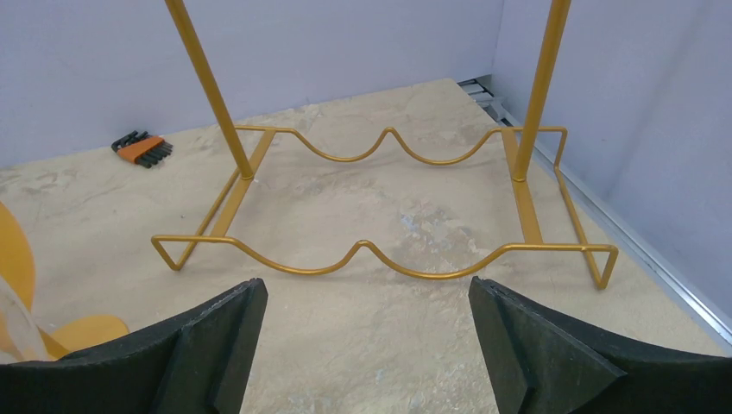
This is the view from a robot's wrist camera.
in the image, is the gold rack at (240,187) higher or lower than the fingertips higher
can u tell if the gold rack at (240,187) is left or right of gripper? left
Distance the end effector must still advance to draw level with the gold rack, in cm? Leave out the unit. 15.3
